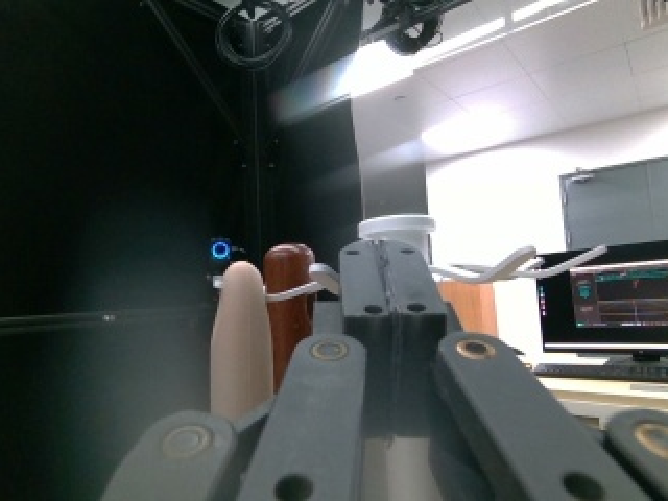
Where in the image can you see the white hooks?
(510, 264)

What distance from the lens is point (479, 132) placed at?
415.7 centimetres

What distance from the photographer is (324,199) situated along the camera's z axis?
140.5cm

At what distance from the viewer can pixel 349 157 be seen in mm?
1366

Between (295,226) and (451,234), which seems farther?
(451,234)

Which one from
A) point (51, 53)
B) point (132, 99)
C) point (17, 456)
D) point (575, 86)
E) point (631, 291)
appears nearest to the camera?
point (17, 456)

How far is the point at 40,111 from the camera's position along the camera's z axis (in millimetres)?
1119

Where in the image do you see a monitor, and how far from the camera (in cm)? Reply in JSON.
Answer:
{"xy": [658, 307], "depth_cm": 137.7}

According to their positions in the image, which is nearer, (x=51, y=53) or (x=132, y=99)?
(x=51, y=53)

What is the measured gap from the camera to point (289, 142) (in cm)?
150.6

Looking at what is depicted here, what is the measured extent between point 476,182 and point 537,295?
2.942 meters

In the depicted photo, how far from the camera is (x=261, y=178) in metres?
1.494

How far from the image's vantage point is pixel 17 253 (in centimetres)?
106.4

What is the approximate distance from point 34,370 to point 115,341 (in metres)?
0.197

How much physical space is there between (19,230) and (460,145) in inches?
157.10

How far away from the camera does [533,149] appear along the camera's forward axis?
160.48 inches

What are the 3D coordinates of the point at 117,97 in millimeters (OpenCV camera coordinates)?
(-607, -432, 1270)

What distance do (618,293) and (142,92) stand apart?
160.5cm

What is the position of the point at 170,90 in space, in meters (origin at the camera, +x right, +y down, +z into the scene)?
(-0.504, -0.493, 1.394)
